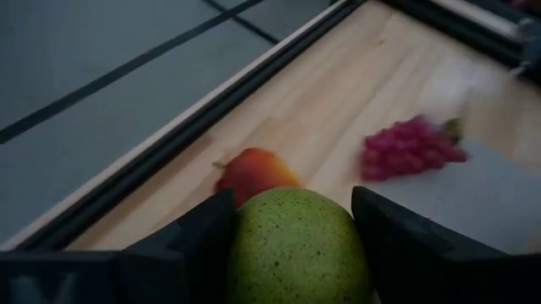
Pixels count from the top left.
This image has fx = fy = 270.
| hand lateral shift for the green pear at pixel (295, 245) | left: 0.3 cm |
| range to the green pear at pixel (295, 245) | 8.4 cm |
